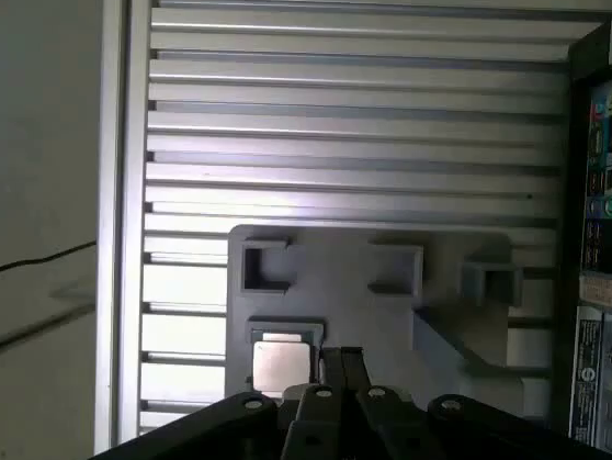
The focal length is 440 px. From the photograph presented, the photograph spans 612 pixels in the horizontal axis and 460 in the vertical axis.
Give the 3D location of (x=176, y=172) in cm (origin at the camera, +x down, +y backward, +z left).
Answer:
(-4.5, -33.9, 10.2)

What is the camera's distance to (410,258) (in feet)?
0.999

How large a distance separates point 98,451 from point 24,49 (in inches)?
48.85

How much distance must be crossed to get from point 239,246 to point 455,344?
150mm

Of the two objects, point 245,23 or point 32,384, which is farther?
point 32,384

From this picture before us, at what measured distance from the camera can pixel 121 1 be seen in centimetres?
33.6

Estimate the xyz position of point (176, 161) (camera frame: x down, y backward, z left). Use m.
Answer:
(-0.053, -0.340, 0.102)

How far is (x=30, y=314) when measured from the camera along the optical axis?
1.198m

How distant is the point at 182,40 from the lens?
13.20 inches

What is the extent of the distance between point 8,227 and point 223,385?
1.152m

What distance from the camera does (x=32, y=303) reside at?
3.930 feet

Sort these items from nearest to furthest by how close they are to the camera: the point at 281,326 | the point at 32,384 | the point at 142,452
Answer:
the point at 142,452 → the point at 281,326 → the point at 32,384

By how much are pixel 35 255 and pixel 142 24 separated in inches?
42.81

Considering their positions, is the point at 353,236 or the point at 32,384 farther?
the point at 32,384

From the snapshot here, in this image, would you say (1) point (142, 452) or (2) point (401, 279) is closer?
(1) point (142, 452)

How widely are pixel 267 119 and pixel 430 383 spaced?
0.241 metres

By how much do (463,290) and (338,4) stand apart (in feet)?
0.780

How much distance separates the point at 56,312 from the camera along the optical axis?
1197 millimetres

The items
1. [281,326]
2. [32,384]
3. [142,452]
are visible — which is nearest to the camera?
[142,452]

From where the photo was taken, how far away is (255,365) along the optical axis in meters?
0.320

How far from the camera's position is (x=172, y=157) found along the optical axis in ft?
1.117

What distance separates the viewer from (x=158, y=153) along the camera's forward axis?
0.340 meters

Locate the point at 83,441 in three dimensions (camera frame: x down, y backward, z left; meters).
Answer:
(0.596, -1.206, 0.626)
